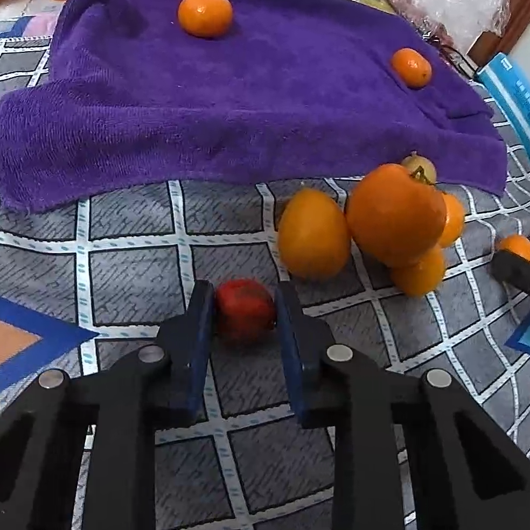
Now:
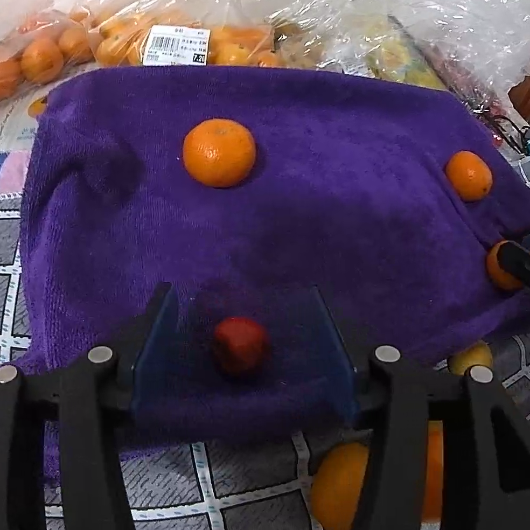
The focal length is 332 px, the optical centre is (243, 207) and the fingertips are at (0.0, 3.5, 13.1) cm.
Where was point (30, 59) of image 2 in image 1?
out of view
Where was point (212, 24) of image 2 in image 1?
out of view
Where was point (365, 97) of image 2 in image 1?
[324, 7]
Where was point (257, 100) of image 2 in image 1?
out of view
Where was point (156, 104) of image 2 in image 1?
out of view
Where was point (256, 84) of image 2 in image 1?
out of view
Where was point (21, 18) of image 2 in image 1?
out of view
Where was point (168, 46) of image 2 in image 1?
out of view
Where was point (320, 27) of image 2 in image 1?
out of view
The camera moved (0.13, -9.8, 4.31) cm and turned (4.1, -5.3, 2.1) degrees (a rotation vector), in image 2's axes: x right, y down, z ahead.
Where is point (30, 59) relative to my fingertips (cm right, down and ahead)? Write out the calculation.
In image 1: out of view, so can't triangulate
Estimated depth: about 21.9 cm
Right of the camera: about -18.1 cm
Down from the camera: about -12.6 cm
Offset = (right, down, depth) - fingertips = (-18.1, -12.6, 21.9) - (0.0, 3.5, 13.1) = (-18.1, -16.1, 8.8) cm
Would closing now pinch that exact spot? no
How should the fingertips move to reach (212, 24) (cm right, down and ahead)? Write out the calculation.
In image 1: out of view, so can't triangulate
Estimated depth: about 25.1 cm
Right of the camera: about -2.6 cm
Down from the camera: about -15.6 cm
Offset = (right, down, depth) - fingertips = (-2.6, -15.6, 25.1) - (0.0, 3.5, 13.1) = (-2.6, -19.1, 12.0) cm
Would closing now pinch that exact spot? no
